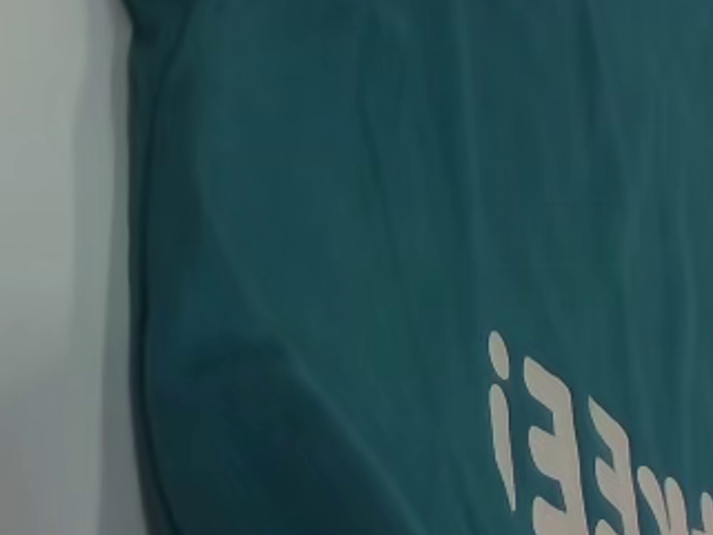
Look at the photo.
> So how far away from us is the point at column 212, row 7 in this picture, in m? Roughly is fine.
0.27m.
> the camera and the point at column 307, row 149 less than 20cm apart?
No.
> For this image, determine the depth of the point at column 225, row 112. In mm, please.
263mm.
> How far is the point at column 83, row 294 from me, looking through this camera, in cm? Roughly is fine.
23cm.
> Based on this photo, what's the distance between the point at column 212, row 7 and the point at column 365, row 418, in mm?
91mm.
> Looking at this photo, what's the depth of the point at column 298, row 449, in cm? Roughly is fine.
23cm.
